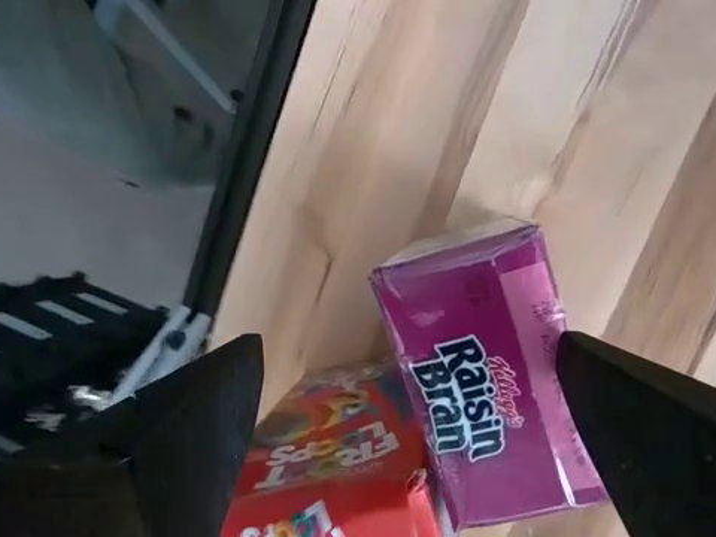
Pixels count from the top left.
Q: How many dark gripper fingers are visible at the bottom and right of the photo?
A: There are two dark gripper fingers.
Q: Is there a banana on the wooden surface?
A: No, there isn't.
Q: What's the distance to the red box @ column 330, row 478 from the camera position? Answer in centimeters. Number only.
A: 13.2
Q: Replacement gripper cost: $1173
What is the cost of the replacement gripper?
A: The replacement gripper costs $1173.
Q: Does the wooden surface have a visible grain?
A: Yes, it does.
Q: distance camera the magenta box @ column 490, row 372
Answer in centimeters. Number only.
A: 11.3
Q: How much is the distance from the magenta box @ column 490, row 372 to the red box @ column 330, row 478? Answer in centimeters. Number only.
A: 5.4
